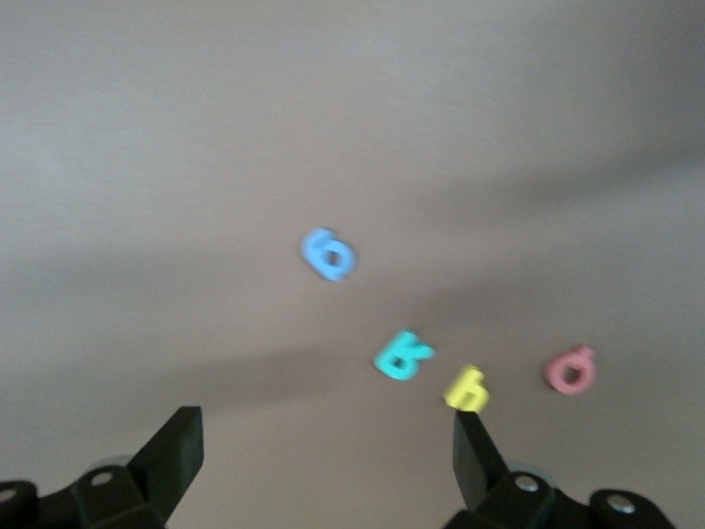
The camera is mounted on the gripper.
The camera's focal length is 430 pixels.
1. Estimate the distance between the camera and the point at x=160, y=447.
about 0.119 metres
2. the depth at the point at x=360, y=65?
about 0.263 metres
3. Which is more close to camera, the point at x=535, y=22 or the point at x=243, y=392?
the point at x=535, y=22
